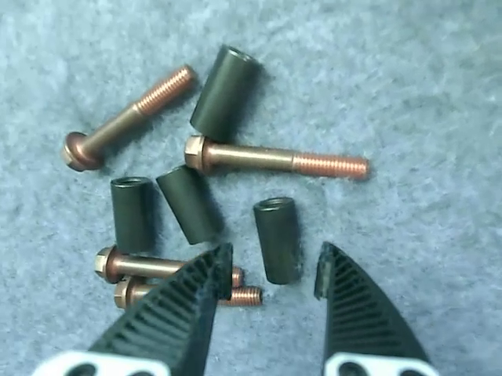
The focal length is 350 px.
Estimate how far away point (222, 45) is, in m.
0.14
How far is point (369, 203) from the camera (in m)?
0.14
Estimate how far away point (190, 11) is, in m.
0.15
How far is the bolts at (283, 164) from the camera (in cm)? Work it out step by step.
Physical size ≈ 7.4 cm
Edges: (185, 151), (367, 176)
Size in pixels = √((367 − 185)² + (176 − 151)²) = 184 px
Distance from the camera = focal length × physical size ÷ size in pixels = 350 × 7.4 ÷ 184 = 14.1 cm
